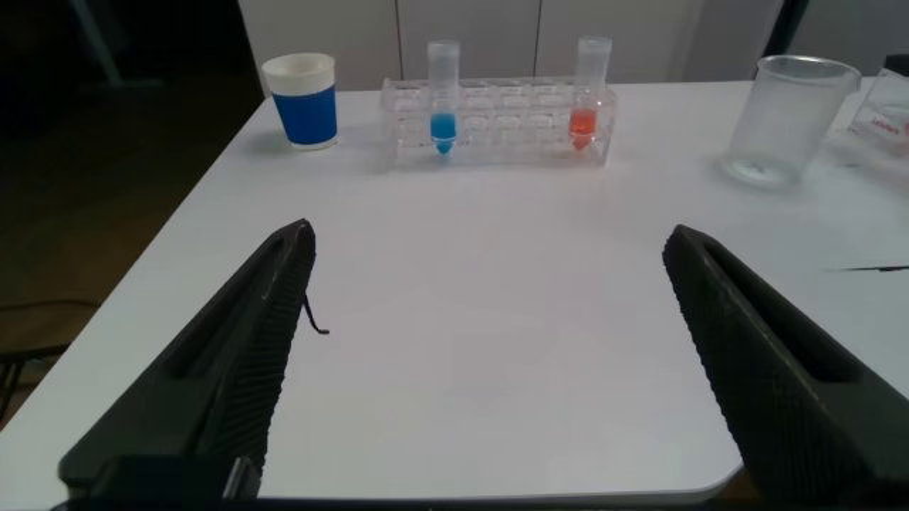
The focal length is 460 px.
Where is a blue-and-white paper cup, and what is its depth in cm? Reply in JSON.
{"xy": [301, 71], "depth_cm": 52.2}
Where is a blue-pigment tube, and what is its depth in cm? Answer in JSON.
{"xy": [443, 51], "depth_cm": 45.4}
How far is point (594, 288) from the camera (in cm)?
34.8
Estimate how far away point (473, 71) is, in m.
1.383
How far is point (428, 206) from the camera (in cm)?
43.9
